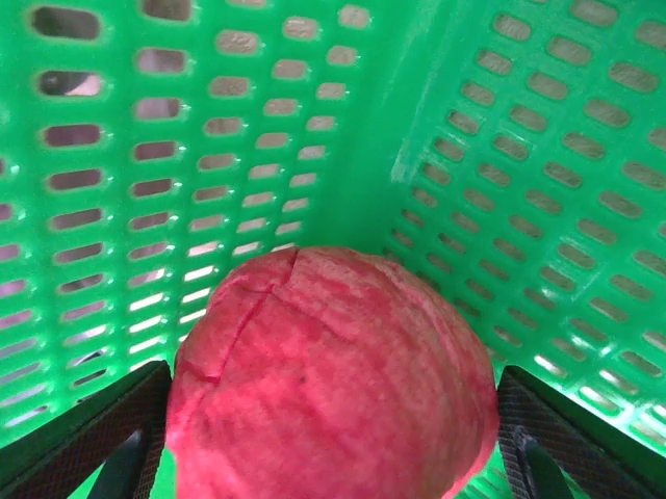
Input: which one is more distant the spot at 381,361 or the spot at 490,272
Output: spot at 490,272
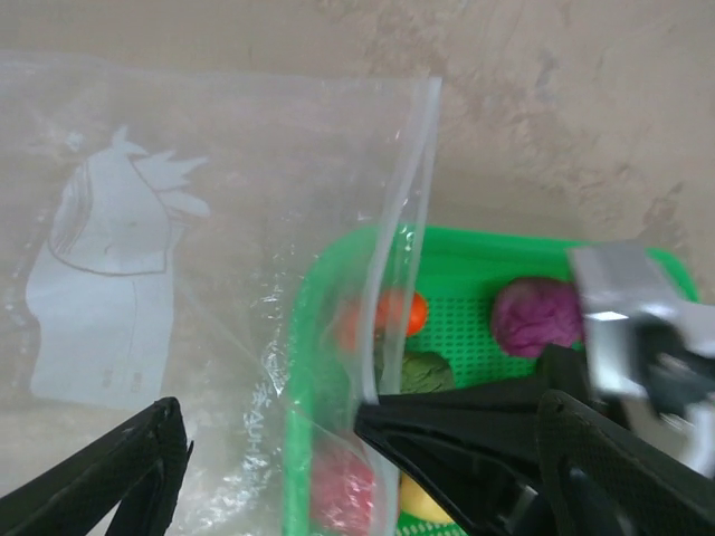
Input: which one is more distant the spot at 324,462 or the spot at 158,267
Output: spot at 158,267
